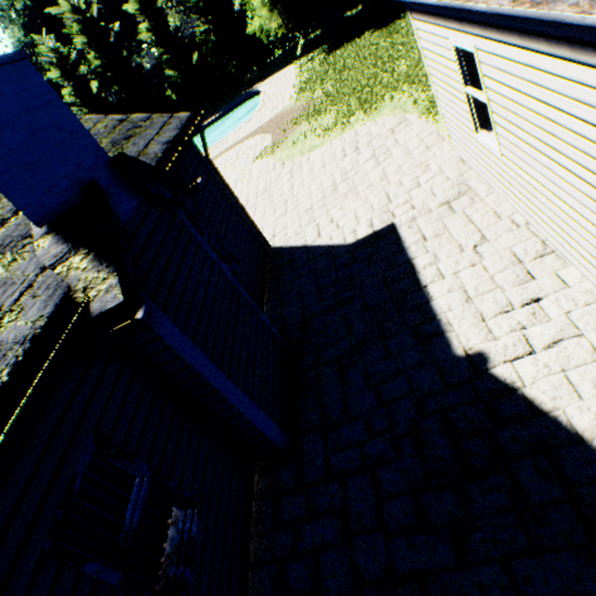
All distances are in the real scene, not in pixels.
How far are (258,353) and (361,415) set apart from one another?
1.68 m

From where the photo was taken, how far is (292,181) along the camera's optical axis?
513 inches

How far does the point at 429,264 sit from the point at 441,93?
356 cm

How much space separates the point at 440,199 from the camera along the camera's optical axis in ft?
26.3

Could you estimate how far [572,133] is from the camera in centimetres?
396

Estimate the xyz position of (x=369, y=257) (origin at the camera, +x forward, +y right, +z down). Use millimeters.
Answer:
(7839, 1356, -760)

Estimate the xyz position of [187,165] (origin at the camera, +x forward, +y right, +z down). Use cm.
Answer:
(804, -219, -260)

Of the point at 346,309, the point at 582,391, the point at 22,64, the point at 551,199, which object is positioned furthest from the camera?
the point at 346,309

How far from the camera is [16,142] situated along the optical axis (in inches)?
135

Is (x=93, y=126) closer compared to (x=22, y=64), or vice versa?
(x=22, y=64)

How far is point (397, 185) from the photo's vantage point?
9.28 m

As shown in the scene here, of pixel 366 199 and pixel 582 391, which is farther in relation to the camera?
pixel 366 199

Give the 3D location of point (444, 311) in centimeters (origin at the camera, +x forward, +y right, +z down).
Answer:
(589, 211, 21)

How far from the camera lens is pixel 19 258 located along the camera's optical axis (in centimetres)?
382

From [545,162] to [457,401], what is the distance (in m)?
2.94

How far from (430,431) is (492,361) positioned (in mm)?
1159

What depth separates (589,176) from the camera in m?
4.01

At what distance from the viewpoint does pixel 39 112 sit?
12.3 feet

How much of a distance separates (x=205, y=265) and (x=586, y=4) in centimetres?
437

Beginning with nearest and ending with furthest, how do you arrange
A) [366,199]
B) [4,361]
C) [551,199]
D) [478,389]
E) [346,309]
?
[4,361] < [478,389] < [551,199] < [346,309] < [366,199]

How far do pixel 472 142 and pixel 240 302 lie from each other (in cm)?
504

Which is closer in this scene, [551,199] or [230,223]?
[551,199]

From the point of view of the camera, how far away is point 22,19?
4609 cm
